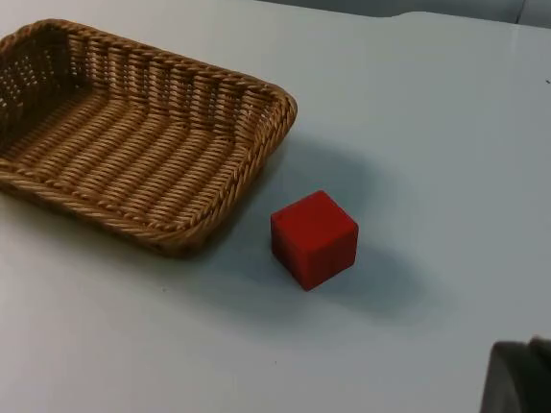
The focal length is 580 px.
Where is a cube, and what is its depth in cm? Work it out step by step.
Location: (314, 237)
Edges: (294, 202), (335, 274)
Apparent size = sqrt((335 - 294)**2 + (274 - 202)**2) = 83 px
Actual size ~ 6.7 cm
Distance = focal length * actual size / apparent size = 580 * 6.7 / 83 = 46.8 cm
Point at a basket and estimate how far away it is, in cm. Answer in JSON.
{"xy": [126, 150], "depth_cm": 55.9}
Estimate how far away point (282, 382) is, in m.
0.416
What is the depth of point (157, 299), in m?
0.462
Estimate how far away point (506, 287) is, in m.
0.473
